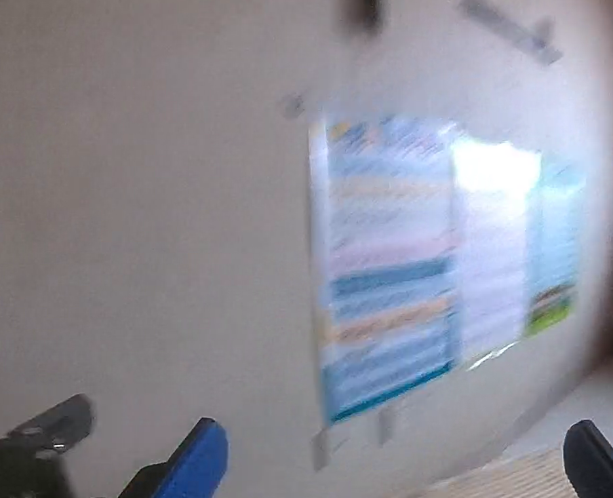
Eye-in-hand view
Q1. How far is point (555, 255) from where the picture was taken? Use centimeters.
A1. 128.0

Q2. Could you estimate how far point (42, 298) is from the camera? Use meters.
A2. 0.485

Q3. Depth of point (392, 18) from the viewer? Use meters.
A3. 0.786

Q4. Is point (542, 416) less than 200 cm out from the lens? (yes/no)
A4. Yes

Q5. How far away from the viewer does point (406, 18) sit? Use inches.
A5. 31.7

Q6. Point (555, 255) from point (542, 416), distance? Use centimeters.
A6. 64.3

